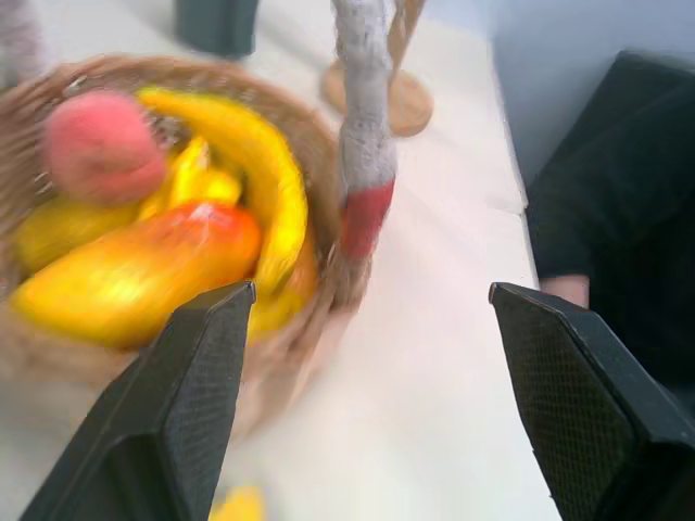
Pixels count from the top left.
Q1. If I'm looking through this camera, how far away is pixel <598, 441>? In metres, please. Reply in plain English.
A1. Pixel <598, 441> is at a depth of 0.062 m.

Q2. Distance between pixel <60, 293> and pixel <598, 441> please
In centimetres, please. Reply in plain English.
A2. Pixel <60, 293> and pixel <598, 441> sit about 17.6 cm from each other.

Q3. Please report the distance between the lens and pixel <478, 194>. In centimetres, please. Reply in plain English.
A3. In this image, the depth of pixel <478, 194> is roughly 41.7 cm.

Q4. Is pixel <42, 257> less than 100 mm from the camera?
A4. no

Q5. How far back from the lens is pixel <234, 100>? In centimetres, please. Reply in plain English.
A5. The camera sees pixel <234, 100> at a depth of 27.4 cm.

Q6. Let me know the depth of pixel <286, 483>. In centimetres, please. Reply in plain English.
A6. The distance from the camera to pixel <286, 483> is 20.4 cm.

